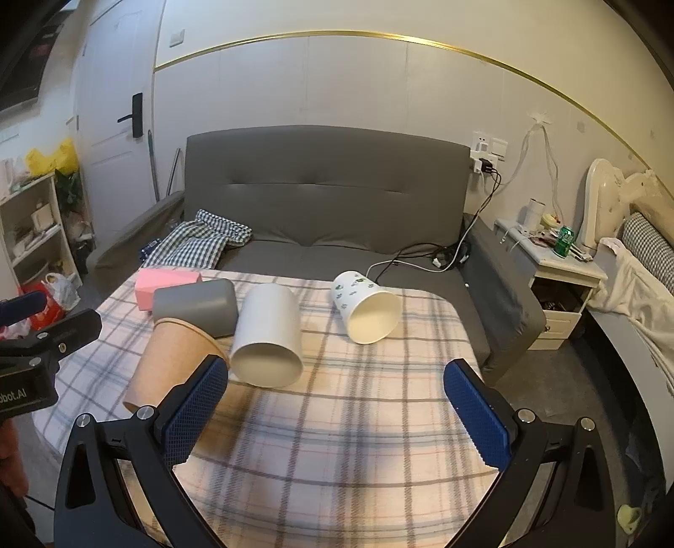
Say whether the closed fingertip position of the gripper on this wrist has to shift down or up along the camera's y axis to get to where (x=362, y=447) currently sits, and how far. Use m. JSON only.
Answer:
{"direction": "down", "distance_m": 0.111}

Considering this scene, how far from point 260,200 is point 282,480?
93.5 centimetres

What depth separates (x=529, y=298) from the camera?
53.1 cm

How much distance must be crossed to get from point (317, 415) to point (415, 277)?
673 mm

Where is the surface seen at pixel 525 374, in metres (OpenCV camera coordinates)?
(0.773, 0.375, 0.807)

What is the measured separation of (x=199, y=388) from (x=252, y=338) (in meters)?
0.144

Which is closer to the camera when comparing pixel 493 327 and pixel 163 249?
pixel 493 327

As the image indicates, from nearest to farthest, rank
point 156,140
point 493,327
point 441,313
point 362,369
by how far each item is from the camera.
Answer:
point 362,369, point 441,313, point 493,327, point 156,140

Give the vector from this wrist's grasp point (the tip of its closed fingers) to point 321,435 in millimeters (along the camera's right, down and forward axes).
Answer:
(-16, 103, 79)

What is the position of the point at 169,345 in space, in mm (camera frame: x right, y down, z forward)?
(-140, 52, 180)

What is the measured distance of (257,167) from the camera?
0.881 metres

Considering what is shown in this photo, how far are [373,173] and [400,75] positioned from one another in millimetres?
432

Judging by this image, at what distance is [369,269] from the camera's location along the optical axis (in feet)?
2.770

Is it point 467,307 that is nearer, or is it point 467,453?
point 467,453

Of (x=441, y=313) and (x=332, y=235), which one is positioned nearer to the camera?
(x=441, y=313)

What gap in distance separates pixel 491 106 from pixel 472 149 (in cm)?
22.7

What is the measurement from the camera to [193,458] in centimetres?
16.7

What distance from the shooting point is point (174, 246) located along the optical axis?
78.1 cm

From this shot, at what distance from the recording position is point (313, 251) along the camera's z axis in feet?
3.063

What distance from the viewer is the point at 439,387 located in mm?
257

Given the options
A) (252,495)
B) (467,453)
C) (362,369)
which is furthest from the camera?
(362,369)

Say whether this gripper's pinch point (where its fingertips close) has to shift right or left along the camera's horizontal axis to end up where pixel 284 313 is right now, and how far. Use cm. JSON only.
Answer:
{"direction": "left", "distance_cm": 5.4}

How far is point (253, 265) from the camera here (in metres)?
0.824

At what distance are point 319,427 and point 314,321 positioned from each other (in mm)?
152

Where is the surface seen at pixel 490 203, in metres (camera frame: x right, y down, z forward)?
(0.671, -0.345, 0.953)

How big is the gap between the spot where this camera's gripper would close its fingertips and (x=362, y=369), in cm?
16.2

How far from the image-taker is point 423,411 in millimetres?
232
